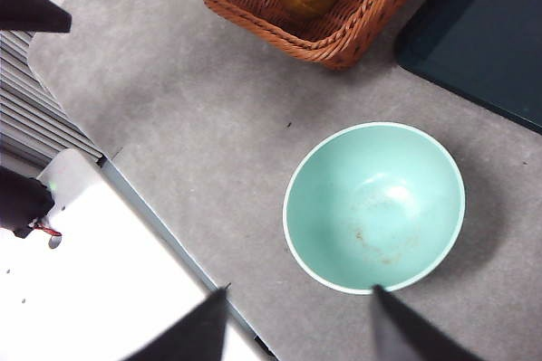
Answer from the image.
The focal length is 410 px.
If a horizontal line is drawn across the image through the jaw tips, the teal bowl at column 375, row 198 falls above it.
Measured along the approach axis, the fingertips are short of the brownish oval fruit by 0.314m.
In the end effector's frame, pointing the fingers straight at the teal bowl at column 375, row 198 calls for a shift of 0.062m right and 0.043m down.
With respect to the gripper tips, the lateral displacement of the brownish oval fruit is 0.009m right.
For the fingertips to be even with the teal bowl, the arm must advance 0.199m.
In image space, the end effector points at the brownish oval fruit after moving up.
